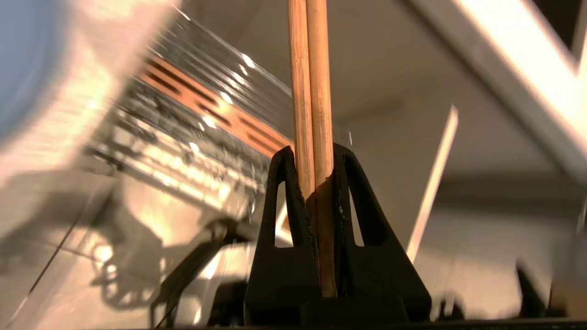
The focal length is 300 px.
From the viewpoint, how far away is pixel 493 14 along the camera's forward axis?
1.337 feet

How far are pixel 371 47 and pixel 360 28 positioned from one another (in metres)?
0.043

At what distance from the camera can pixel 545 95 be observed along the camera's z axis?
1.487 feet

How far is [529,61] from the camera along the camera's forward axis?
43.6 centimetres

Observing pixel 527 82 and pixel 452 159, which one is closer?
pixel 527 82

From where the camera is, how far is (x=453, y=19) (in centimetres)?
37.8

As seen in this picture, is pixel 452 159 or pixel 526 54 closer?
pixel 526 54

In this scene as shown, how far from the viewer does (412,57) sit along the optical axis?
49.1 cm

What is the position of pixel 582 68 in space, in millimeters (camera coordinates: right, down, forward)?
(497, -172, 502)

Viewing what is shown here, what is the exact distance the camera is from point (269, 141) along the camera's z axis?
53.9 cm

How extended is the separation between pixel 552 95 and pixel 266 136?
46.6cm

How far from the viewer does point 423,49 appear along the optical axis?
1.531ft

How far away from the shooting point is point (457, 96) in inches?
21.28

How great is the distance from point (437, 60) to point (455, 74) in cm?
4.4

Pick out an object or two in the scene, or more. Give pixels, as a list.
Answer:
- blurred pull-out dish rack (207,110)

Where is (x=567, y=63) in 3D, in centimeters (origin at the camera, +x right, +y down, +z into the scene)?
(45.3, -17.4, 48.2)

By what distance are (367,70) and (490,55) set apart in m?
0.201
